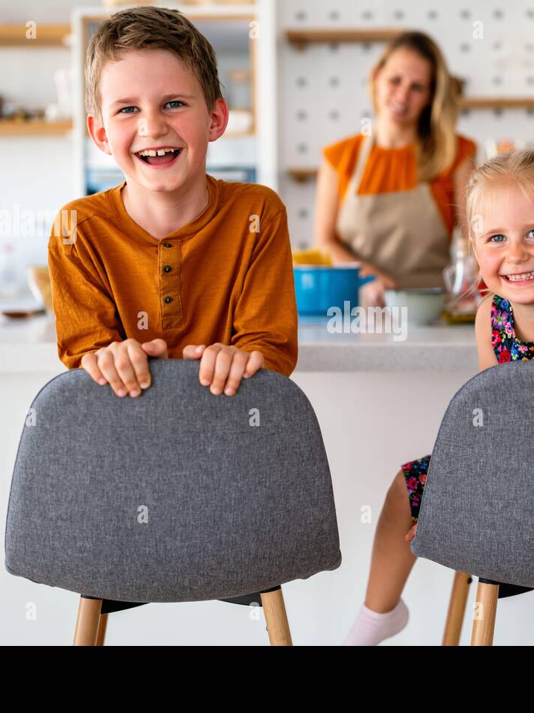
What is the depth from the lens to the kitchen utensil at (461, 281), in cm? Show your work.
Edges: (458, 245), (462, 317)
True span across the line of sight: about 13.5 cm
Span in pixels = sqrt((462 - 458)^2 + (317 - 245)^2) = 72 px
Focal length: about 920 px
Distance from the camera = focal length * true span / span in pixels = 920 * 13.5 / 72 = 172.5 cm
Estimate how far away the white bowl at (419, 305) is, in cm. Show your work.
Edges: (385, 306), (445, 304)
True span across the line of sight: about 10.5 cm
Span in pixels = sqrt((445 - 385)^2 + (306 - 304)^2) = 60 px
Distance from the camera = focal length * true span / span in pixels = 920 * 10.5 / 60 = 161.0 cm
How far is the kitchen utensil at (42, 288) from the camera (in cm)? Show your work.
Edges: (41, 265), (47, 312)
True span across the line of sight: about 8.8 cm
Span in pixels = sqrt((47 - 41)^2 + (312 - 265)^2) = 47 px
Distance from the camera = focal length * true span / span in pixels = 920 * 8.8 / 47 = 172.3 cm
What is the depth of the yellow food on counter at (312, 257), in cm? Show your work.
Edges: (292, 258), (328, 258)
True span across the line of sight: about 6.9 cm
Span in pixels = 328 - 292 = 36 px
Distance from the camera = focal length * true span / span in pixels = 920 * 6.9 / 36 = 176.3 cm
